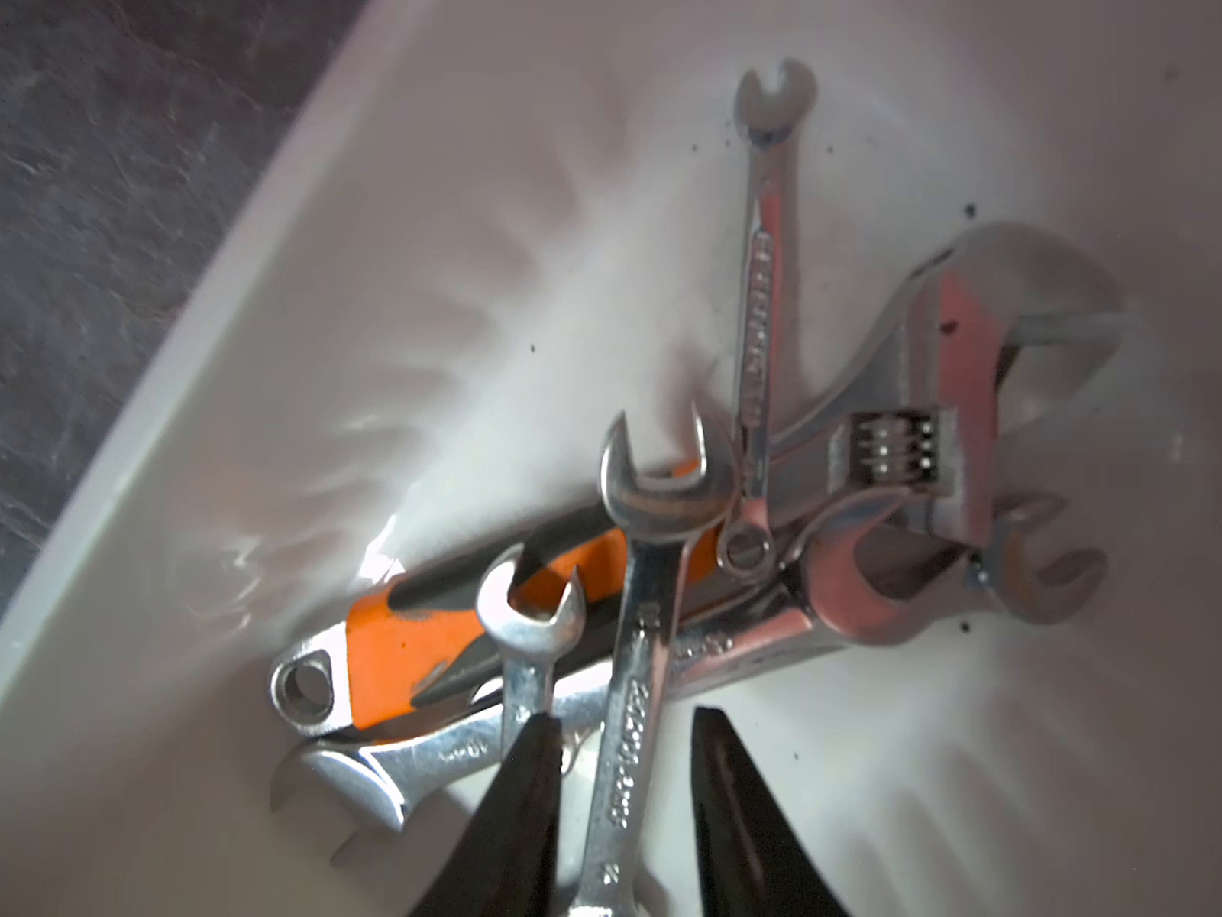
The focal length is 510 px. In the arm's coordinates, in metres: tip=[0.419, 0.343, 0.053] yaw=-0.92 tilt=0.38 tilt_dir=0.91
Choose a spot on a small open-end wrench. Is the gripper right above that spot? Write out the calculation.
Small open-end wrench: at (768, 112)
Where the gripper would land: (631, 684)
Offset right in the image ~ 0.027 m
Offset up in the image ~ 0.116 m
Image right, in the arm's axes = (cos(yaw), sin(yaw)) = (cos(-0.92), sin(-0.92)) = (0.606, -0.796)
Image up, in the arm's axes = (-sin(yaw), cos(yaw)) = (0.796, 0.606)
Move = offset right * image right + offset up * image up = 0.027 * (0.606, -0.796) + 0.116 * (0.796, 0.606) = (0.109, 0.049) m
Goal = tip + move = (0.419, 0.343) + (0.109, 0.049) = (0.528, 0.392) m
Distance to move = sqrt(0.109**2 + 0.049**2) = 0.120 m
Lined up (within 0.02 m)? 0.120 >= 0.02, so no
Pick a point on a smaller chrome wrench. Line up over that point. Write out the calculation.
Smaller chrome wrench: at (534, 641)
Where the gripper would land: (631, 684)
Offset right in the image ~ -0.022 m
Offset up in the image ~ 0.009 m
Image right, in the arm's axes = (cos(yaw), sin(yaw)) = (cos(-0.92), sin(-0.92)) = (0.606, -0.796)
Image up, in the arm's axes = (-sin(yaw), cos(yaw)) = (0.796, 0.606)
Move = offset right * image right + offset up * image up = -0.022 * (0.606, -0.796) + 0.009 * (0.796, 0.606) = (-0.006, 0.023) m
Goal = tip + move = (0.419, 0.343) + (-0.006, 0.023) = (0.413, 0.366) m
Distance to move = sqrt((-0.006)**2 + 0.023**2) = 0.024 m
Already lined up (within 0.02 m)? 0.024 >= 0.02, so no
